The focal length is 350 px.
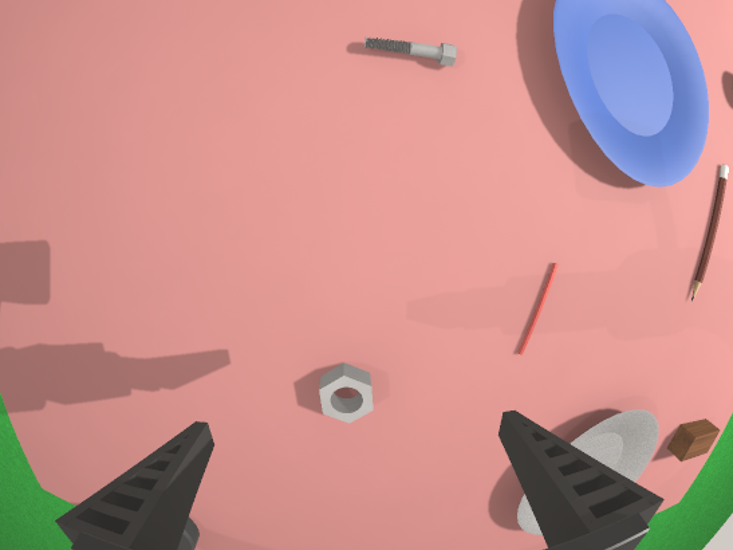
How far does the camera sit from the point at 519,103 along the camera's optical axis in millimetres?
187

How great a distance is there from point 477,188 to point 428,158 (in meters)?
0.04

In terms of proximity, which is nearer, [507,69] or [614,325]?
[507,69]

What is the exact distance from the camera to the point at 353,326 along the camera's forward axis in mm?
217

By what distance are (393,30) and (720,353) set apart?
464 millimetres

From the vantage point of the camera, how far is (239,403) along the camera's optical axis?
8.96 inches

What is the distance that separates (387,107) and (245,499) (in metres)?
0.32

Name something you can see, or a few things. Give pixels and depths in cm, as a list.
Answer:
- pencil (712,230): 21.0 cm
- block (693,439): 24.7 cm
- nut (341,404): 22.1 cm
- bolt (417,50): 16.8 cm
- plate (631,73): 17.7 cm

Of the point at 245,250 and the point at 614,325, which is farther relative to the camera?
the point at 614,325

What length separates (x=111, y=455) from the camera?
0.790ft

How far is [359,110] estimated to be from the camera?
18.5cm

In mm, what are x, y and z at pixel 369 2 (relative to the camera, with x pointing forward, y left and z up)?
(167, -2, 162)

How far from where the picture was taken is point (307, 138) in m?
0.19

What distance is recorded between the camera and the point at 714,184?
205 millimetres

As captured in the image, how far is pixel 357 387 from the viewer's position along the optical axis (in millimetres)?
208

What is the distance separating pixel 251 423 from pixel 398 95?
238 mm

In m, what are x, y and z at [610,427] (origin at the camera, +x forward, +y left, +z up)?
(0.246, -0.219, -0.139)
